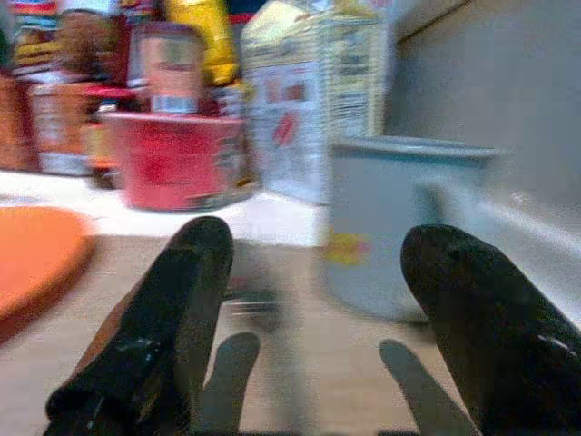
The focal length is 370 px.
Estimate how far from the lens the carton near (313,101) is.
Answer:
Around 13.4 inches.
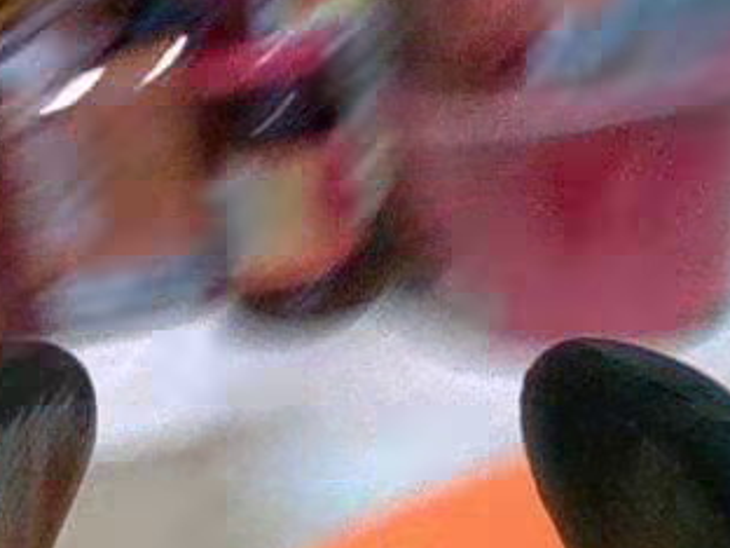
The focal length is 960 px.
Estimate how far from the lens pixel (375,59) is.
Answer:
Around 14.5 inches.
